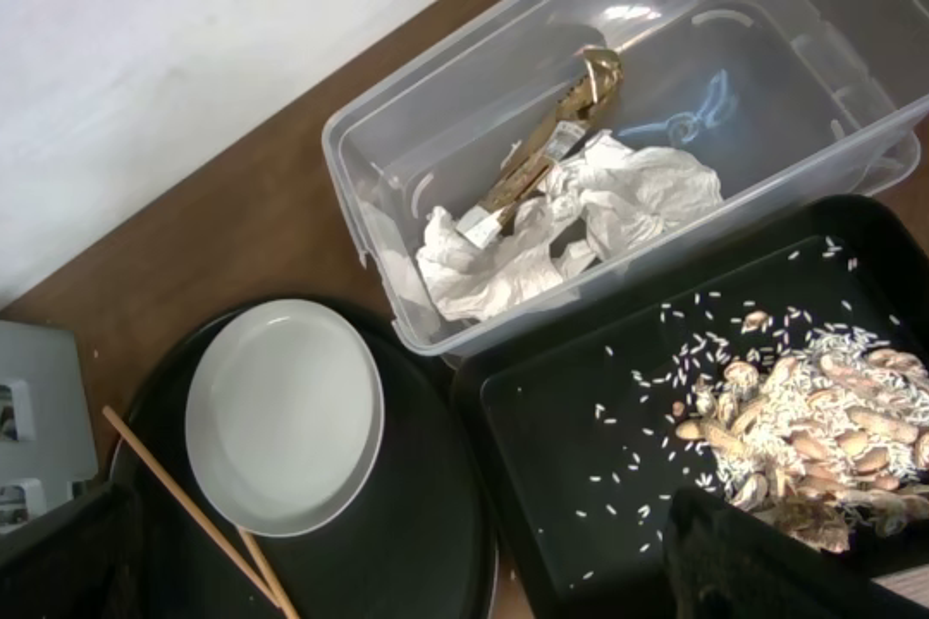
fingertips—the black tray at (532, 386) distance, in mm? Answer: About 310 mm.
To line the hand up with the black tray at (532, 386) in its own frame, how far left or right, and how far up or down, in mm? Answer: 91 mm to the right, 140 mm down.
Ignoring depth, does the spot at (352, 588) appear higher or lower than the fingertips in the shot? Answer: Lower.
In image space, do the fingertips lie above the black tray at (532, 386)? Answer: No.
